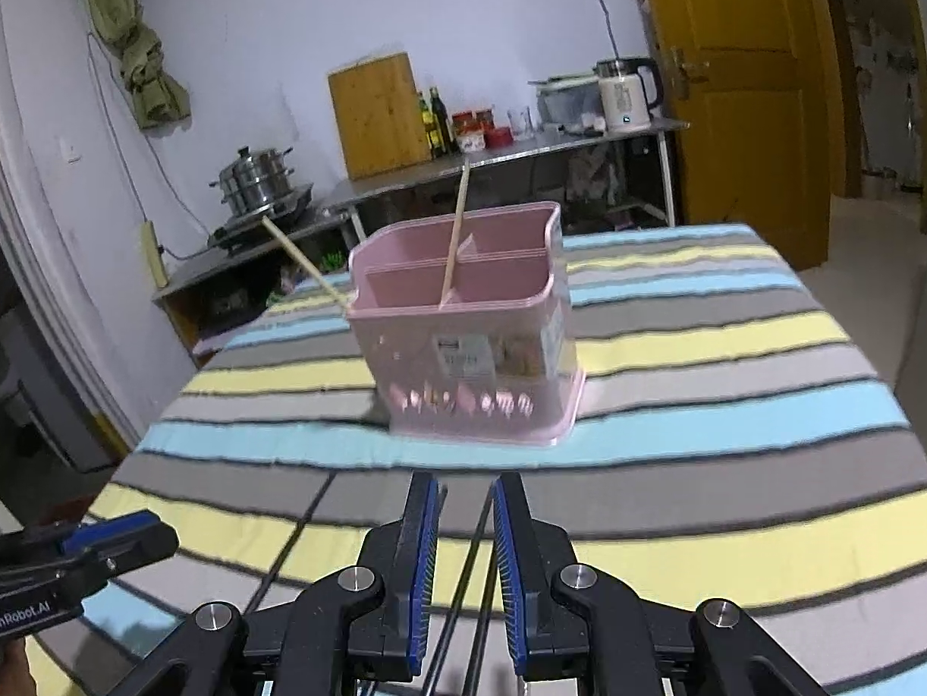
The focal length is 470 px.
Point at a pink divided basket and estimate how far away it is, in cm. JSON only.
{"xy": [484, 366], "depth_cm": 29.3}
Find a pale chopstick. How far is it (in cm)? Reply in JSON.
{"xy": [446, 287], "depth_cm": 31.1}
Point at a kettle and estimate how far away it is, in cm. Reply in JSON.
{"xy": [626, 102], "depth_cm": 117.7}
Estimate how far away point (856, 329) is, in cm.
125.4
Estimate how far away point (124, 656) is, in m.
0.224
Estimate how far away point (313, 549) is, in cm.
28.5
